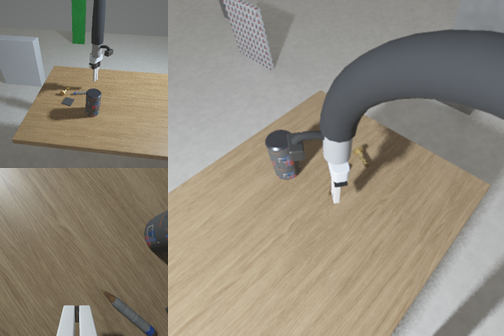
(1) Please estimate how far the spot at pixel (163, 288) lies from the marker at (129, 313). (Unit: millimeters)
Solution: My estimate is 73 millimetres.
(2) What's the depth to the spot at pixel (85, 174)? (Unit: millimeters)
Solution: 239 millimetres.
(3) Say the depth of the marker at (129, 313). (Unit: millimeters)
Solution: Around 217 millimetres.
